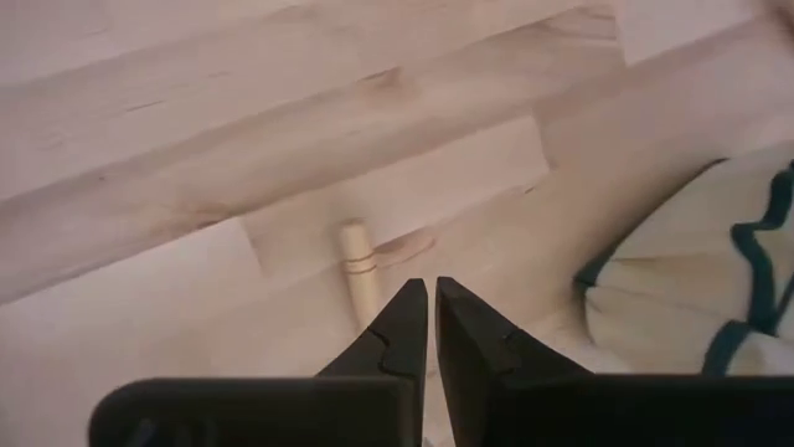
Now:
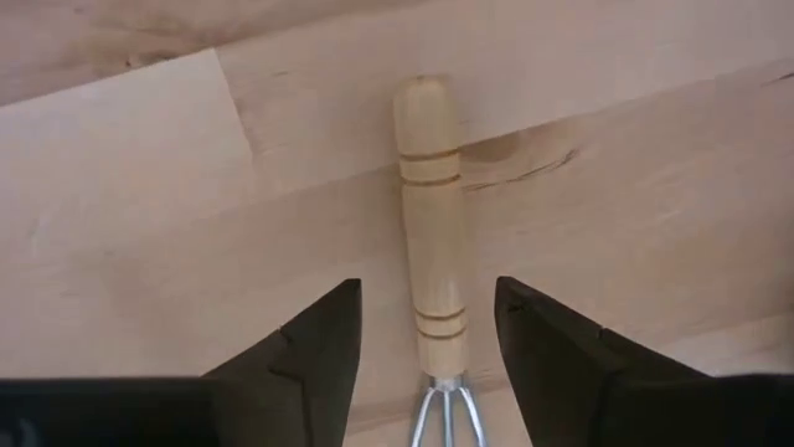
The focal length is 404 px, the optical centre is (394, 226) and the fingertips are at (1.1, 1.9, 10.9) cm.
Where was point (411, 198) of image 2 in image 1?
[353, 280]
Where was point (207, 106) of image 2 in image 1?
[235, 248]
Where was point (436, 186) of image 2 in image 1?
[365, 273]
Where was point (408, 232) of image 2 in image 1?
[353, 298]
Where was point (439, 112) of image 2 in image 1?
[363, 237]
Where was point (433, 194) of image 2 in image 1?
[364, 277]
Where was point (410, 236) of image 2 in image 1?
[354, 300]
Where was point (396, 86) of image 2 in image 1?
[338, 224]
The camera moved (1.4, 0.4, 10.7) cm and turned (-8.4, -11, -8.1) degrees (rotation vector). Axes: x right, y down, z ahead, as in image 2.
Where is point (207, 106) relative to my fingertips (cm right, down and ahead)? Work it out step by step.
Same point in image 1: (235, 248)
Lens distortion: small
With the camera's turn undone = (235, 248) rotated by (8.4, 11, 8.1) degrees = (321, 173)
Shift in x = 321 − 207 = 114 px
Pixels from centre = 321 − 394 = -73 px
Depth = (focal length × move right − pixels from centre × move ahead) / shift = (404 × 1.4 − (-73) × 10.7) / 114 = (565.6 − (-781.1)) / 114 = 1346.7 / 114 = 11.8 cm
Right of the camera = (x − centre x) × depth / focal length = (207 − 394) × 11.8 / 404 = -5.5 cm
Down from the camera = (y − centre y) × depth / focal length = (106 − 226) × 11.8 / 404 = -3.5 cm
From the fingertips = (right, down, depth) − fingertips = (-5.5, -3.5, 11.8) − (1.1, 1.9, 10.9) = (-6.6, -5.4, 0.9) cm
Would closing now pinch that exact spot? no
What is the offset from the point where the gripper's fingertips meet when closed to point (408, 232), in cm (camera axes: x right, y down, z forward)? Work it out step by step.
Same point in image 1: (353, 298)
Lens distortion: small, but the point shifts too little to triangulate reliably
Estimated depth ≈ 12.4 cm
Right of the camera = (x − centre x) × depth / focal length = (408 − 394) × 12.4 / 404 = 0.4 cm
Down from the camera = (y − centre y) × depth / focal length = (232 − 226) × 12.4 / 404 = 0.2 cm
From the fingertips = (right, down, depth) − fingertips = (0.4, 0.2, 12.4) − (1.1, 1.9, 10.9) = (-0.7, -1.7, 1.5) cm
Would closing now pinch that exact spot? no
